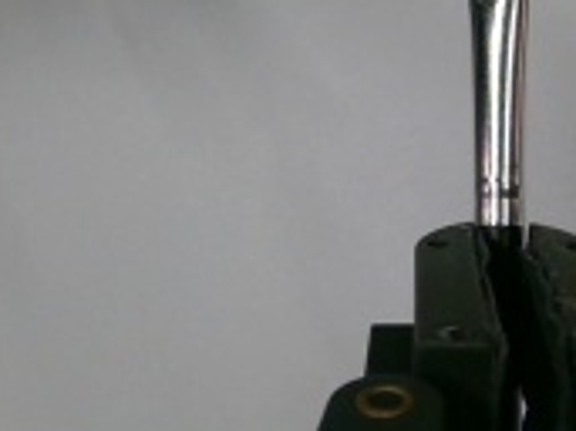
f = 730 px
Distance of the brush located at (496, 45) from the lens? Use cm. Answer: 8.4
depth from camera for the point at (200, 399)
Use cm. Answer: 20.8
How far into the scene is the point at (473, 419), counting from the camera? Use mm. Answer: 72
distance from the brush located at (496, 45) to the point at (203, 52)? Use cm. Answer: 19.6
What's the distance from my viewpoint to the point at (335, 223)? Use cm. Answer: 22.0
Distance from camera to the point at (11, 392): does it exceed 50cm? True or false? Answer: false
